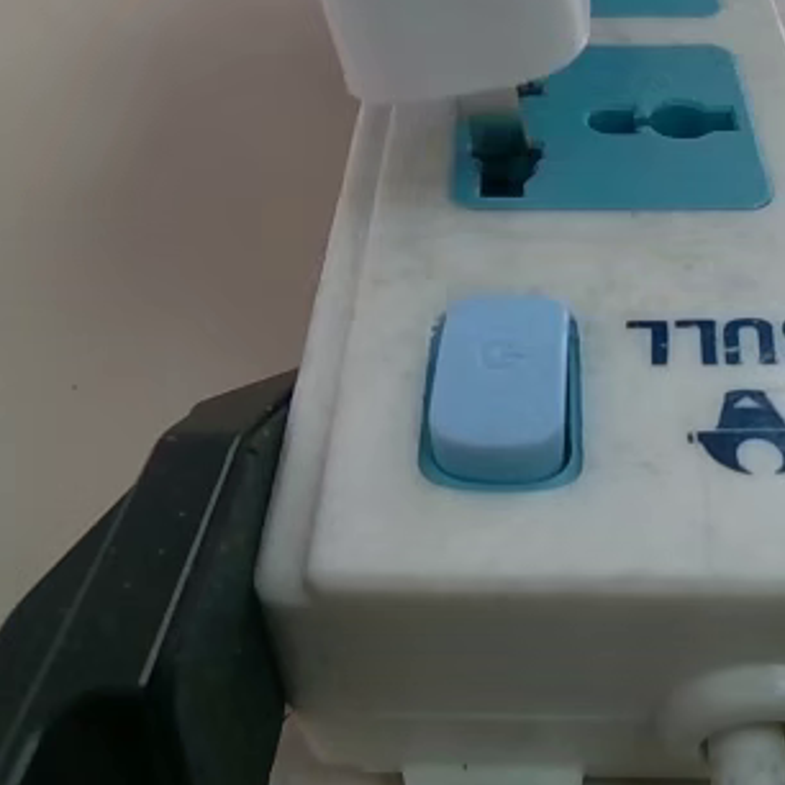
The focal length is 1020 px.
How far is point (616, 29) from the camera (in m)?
0.13
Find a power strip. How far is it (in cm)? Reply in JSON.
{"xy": [760, 540], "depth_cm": 7.4}
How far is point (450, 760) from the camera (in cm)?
8.9
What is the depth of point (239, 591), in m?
0.07
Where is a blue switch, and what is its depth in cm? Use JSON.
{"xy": [498, 391], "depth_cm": 7.9}
